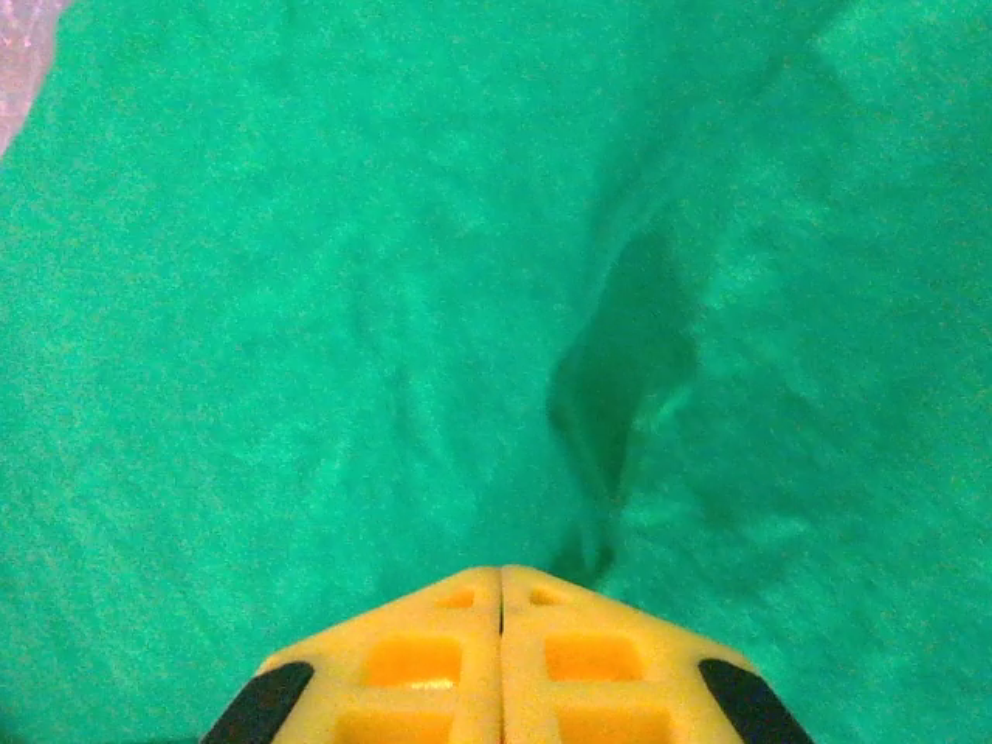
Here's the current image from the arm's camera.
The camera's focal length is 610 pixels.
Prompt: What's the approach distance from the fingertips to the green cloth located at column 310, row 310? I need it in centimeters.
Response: 8.9 centimeters

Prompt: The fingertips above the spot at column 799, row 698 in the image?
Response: yes

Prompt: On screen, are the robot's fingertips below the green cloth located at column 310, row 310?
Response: yes

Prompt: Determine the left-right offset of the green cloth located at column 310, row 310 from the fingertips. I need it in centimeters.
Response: 5.4 centimeters left

